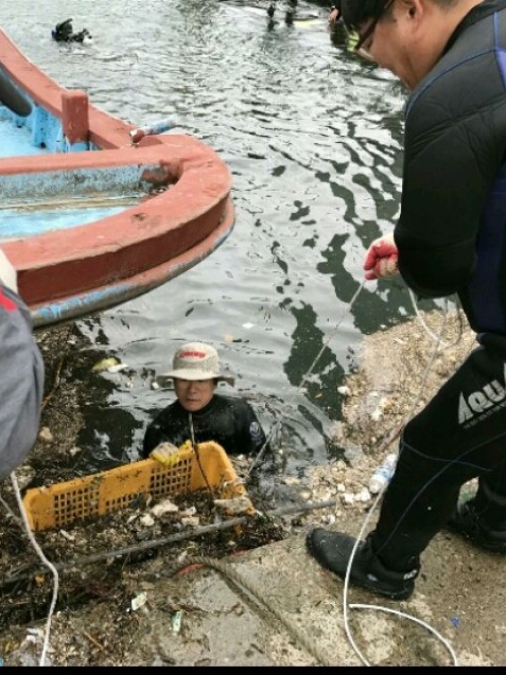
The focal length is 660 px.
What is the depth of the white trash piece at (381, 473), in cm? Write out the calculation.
Edges: (397, 454), (370, 493)
Real size ~ 26.6 cm
Size in the image = sqrt((397 - 370)**2 + (493 - 454)**2) = 47 px
Distance = focal length * real size / size in the image = 660 * 26.6 / 47 = 373.5 cm
